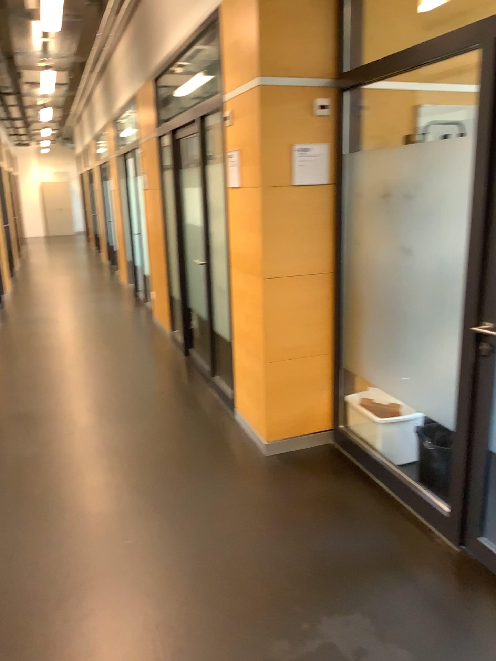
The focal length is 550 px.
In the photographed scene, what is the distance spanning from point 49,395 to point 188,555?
7.73 ft

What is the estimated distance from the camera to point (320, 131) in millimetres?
2924

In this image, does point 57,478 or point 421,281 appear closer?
point 421,281

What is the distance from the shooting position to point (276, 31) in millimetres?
2883

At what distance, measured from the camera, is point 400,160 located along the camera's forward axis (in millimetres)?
2545

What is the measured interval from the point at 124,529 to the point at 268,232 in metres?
1.71

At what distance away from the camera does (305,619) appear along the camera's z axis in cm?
206

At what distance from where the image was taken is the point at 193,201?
14.0ft

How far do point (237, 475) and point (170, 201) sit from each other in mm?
2757

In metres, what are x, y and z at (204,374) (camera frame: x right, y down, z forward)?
(-0.33, 0.39, 4.24)

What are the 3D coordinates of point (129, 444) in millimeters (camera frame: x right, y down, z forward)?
(-748, 768, 3500)

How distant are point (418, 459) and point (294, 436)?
835 millimetres

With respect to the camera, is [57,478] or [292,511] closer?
[292,511]

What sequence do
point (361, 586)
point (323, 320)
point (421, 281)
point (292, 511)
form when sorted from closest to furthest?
point (361, 586), point (421, 281), point (292, 511), point (323, 320)

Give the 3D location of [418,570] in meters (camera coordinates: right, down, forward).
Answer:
(0.72, 1.03, 2.30)

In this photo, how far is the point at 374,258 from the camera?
2.81 metres

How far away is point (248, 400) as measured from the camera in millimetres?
3332

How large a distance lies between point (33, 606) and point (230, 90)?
8.90 feet

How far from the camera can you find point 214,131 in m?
3.73

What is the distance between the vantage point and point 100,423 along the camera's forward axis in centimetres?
382

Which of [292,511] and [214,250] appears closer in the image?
[292,511]

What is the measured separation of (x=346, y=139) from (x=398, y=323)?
1082 mm

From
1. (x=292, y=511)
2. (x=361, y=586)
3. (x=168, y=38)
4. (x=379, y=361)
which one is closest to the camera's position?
(x=361, y=586)
